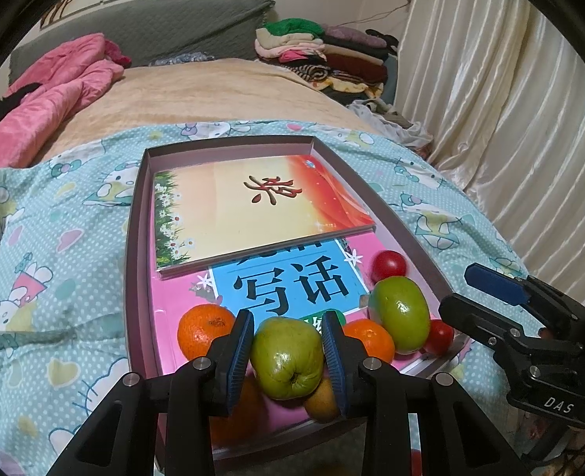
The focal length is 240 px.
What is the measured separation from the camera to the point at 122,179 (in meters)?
0.231

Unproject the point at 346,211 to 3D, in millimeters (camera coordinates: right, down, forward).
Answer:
(55, -27, 240)

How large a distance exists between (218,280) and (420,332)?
0.145 meters

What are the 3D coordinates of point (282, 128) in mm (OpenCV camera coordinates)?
(-17, -187, 383)

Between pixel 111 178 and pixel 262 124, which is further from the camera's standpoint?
pixel 262 124

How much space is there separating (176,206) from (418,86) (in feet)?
5.985

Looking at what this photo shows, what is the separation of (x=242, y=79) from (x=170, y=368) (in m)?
0.876

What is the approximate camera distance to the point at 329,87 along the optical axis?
131.5cm

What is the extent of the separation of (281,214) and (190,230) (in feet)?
0.267

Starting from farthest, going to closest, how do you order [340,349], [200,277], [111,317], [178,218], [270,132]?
[270,132] > [178,218] > [200,277] > [111,317] > [340,349]

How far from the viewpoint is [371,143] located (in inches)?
17.00

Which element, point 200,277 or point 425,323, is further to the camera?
point 200,277

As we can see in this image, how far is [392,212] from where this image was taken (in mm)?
223

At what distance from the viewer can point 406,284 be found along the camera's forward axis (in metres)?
0.147

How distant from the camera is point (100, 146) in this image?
0.257 metres

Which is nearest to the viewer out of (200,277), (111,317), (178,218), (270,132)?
(111,317)

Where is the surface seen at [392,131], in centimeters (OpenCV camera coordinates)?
(54.1, -59.0, 115.6)

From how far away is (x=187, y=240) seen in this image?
0.178 m

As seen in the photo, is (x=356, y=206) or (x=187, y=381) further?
(x=356, y=206)

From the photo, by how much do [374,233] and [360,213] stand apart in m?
0.025

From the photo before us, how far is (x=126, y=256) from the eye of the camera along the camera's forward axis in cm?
13.5

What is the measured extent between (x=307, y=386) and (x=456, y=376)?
14.9cm

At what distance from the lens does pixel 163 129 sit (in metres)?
0.307
